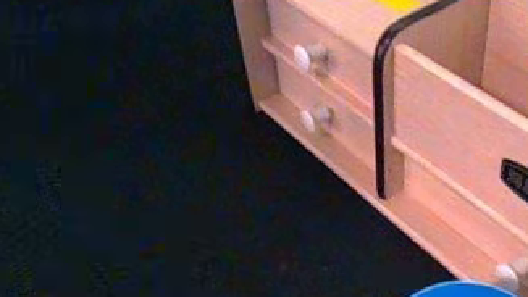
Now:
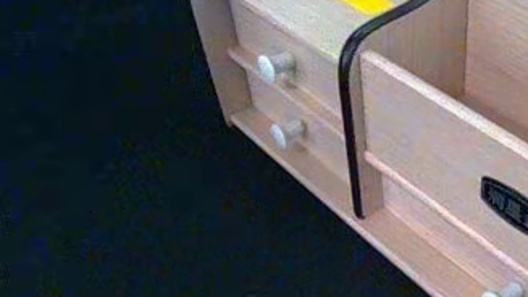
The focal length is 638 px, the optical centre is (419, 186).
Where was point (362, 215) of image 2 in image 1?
[384, 195]
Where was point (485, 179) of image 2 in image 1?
[505, 161]
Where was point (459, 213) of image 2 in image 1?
[478, 192]
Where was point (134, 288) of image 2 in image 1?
[175, 254]
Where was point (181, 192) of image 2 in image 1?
[215, 170]
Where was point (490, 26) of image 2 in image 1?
[509, 26]
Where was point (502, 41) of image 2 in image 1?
[520, 40]
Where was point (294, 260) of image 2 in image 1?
[321, 234]
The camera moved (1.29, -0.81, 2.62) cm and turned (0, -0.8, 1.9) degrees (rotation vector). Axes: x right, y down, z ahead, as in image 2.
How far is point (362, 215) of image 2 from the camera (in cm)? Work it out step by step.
In image 1: (384, 195)
Lens distortion: small
Corrected for the turn = (384, 195) rotated by (0, 0.8, -1.9) degrees = (393, 196)
Parallax in x = 393 − 362 = 31 px
Pixels from centre = 393 − 419 = -26 px
Depth = (focal length × move right − pixels from centre × move ahead) / parallax = (638 × 1.29 − (-26) × 2.62) / 31 = (823.02 − (-68.12)) / 31 = 891.14 / 31 = 28.7 cm
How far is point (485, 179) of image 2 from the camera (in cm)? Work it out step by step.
In image 1: (505, 161)
Lens distortion: small
Corrected for the turn = (505, 161) rotated by (0, 0.8, -1.9) degrees = (513, 158)
Parallax in x = 513 − 485 = 28 px
Pixels from centre = 513 − 419 = 94 px
Depth = (focal length × move right − pixels from centre × move ahead) / parallax = (638 × 1.29 − 94 × 2.62) / 28 = (823.02 − 246.28) / 28 = 576.74 / 28 = 20.6 cm
